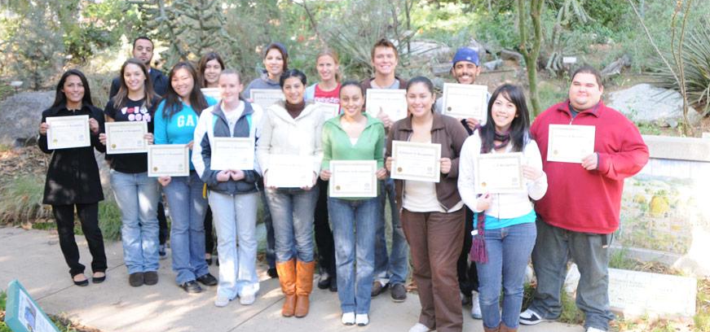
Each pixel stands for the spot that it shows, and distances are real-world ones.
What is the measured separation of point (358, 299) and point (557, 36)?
30.5 ft

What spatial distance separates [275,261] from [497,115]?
2.76m

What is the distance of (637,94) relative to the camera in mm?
9739

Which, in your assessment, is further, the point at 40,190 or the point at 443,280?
the point at 40,190

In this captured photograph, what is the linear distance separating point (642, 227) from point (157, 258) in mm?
4393

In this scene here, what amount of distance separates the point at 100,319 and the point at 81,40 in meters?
10.00

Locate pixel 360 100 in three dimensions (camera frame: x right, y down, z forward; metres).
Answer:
(0.04, -0.47, 4.63)

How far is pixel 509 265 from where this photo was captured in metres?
4.13

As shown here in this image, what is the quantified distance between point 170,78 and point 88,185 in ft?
3.98

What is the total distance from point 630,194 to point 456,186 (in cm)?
217

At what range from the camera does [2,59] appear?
490 inches

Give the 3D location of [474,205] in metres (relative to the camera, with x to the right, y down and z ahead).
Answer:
(0.76, 0.25, 4.07)

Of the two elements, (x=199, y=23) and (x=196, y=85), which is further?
(x=199, y=23)

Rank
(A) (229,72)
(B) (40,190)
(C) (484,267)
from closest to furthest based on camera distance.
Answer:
(C) (484,267) → (A) (229,72) → (B) (40,190)

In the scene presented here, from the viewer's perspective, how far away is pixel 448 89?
4.76m

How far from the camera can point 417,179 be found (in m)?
4.23

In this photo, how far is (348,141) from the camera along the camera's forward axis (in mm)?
4642

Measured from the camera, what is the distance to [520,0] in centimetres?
580

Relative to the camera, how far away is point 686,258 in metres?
5.43

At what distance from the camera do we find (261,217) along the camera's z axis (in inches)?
285

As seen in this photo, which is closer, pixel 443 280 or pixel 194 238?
pixel 443 280

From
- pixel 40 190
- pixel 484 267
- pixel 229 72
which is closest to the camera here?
pixel 484 267

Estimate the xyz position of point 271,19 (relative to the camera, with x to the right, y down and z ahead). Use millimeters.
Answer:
(-1390, -2423, 10611)
